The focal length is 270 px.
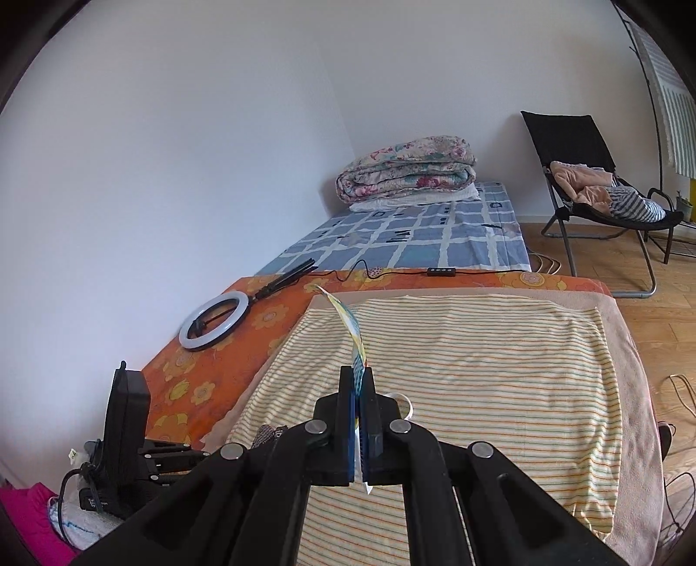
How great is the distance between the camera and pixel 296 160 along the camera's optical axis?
1.219 meters

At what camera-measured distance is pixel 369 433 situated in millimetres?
76

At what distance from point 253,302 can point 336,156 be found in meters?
1.218

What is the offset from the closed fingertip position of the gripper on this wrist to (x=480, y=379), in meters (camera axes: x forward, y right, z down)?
(0.194, 0.177, 0.068)

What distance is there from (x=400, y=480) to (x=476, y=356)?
339 mm

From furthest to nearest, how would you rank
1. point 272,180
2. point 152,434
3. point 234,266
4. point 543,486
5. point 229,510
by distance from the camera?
1. point 272,180
2. point 234,266
3. point 152,434
4. point 543,486
5. point 229,510

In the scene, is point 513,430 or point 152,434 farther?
point 152,434

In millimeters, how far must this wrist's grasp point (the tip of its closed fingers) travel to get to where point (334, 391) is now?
272

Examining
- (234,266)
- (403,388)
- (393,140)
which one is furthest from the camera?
(393,140)

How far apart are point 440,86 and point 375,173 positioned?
0.824 metres

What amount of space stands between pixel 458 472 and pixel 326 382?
35.4 centimetres

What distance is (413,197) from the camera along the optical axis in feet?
4.063

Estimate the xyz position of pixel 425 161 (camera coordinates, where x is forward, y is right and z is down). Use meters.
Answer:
(1.093, 0.350, -0.657)

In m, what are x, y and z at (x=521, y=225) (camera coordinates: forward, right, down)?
(1.417, 1.101, -0.494)

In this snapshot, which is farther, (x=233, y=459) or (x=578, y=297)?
(x=578, y=297)

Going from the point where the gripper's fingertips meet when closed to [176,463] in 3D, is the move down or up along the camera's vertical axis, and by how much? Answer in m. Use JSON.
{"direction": "down", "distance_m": 0.118}

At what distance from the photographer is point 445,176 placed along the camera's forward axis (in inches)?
44.35

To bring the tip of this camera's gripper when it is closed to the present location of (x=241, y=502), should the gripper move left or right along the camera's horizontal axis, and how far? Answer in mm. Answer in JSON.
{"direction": "left", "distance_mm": 30}

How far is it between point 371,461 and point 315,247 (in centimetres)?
104.1

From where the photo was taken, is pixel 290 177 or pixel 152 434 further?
pixel 290 177

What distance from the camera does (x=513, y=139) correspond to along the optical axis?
3.906ft

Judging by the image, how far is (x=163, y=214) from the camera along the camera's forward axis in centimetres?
68.7

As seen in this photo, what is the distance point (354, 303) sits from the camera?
56.3 centimetres

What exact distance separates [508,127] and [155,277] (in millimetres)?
1931

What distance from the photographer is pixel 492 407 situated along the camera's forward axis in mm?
284

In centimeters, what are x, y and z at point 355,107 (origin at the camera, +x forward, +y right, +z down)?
(148.2, 3.4, -133.8)

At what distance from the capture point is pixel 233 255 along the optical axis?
0.963 m
